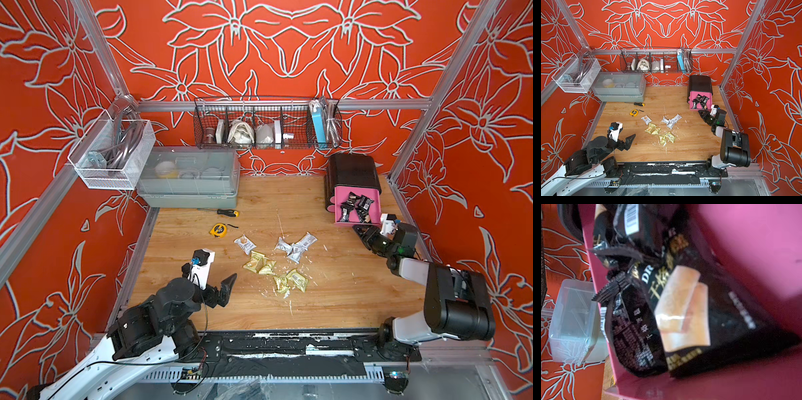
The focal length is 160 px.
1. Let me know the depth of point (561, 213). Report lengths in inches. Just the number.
6.2
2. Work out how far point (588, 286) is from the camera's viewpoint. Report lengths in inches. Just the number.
22.9
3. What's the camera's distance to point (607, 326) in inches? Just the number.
4.7
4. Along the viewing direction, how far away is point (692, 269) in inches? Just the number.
2.7
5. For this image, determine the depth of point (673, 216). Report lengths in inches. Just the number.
3.1
